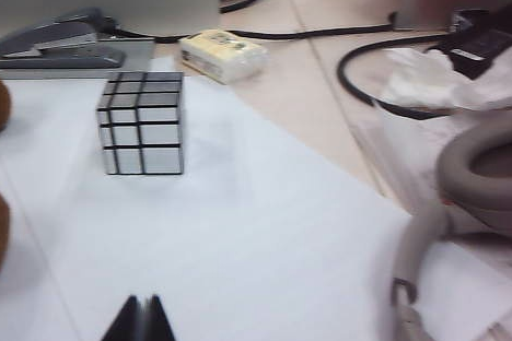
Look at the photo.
<question>In this picture, the white paper sheet at pixel x=264, y=247 is left of the gripper or right?</question>
<answer>right</answer>
<question>Report the distance the white paper sheet at pixel x=264, y=247 lies ahead of the fingertips along the gripper's heading.</question>
<answer>153 mm</answer>
